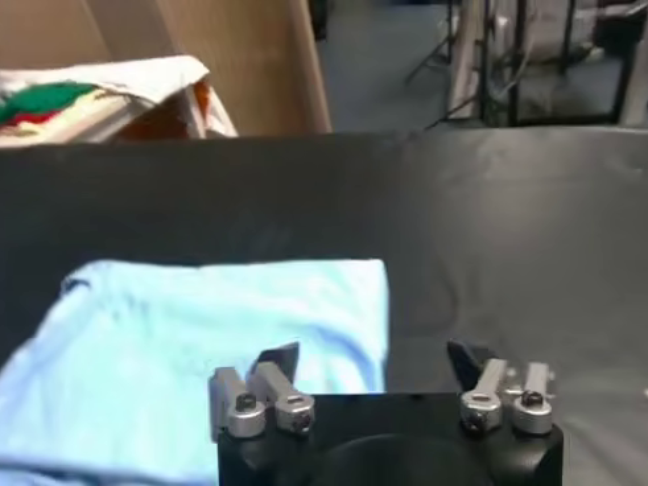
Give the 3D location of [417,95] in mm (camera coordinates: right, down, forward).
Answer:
(645, -1008, 2948)

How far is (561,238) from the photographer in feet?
1.199

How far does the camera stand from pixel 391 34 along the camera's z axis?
4328 millimetres

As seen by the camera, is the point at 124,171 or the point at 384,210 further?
the point at 124,171

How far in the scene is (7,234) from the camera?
54.9 centimetres

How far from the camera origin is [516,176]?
1.490 feet

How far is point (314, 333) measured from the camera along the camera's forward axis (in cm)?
28.8

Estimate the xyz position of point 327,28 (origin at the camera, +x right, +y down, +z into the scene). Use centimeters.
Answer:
(5.1, -245.5, 499.3)

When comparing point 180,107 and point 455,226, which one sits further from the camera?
point 180,107

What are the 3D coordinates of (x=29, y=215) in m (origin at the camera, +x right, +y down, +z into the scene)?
(-0.376, -0.034, 0.578)

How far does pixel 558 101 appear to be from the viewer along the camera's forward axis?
251.0 cm

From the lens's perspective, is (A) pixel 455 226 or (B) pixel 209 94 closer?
(A) pixel 455 226

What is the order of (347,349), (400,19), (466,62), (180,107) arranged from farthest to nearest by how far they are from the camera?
(400,19)
(466,62)
(180,107)
(347,349)

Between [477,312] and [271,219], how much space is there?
0.241 metres

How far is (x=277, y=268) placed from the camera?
1.202 feet

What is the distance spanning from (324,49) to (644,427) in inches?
178.23

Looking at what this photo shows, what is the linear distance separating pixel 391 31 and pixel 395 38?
1.022ft

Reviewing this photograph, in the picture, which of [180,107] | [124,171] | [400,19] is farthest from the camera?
[400,19]

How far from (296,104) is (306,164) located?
1.613 metres

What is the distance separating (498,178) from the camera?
1.496 ft

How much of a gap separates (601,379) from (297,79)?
6.410ft

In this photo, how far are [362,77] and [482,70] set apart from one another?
1.610 meters

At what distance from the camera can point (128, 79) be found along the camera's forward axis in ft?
3.499
